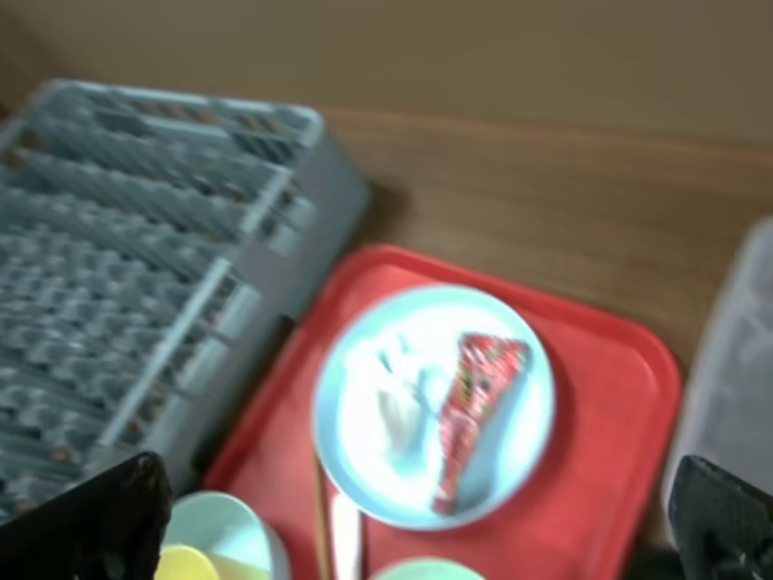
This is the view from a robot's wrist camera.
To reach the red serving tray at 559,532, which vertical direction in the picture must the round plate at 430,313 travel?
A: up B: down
B
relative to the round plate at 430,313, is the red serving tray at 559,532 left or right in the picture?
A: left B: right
B
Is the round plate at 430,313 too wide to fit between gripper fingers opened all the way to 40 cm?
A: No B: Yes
A
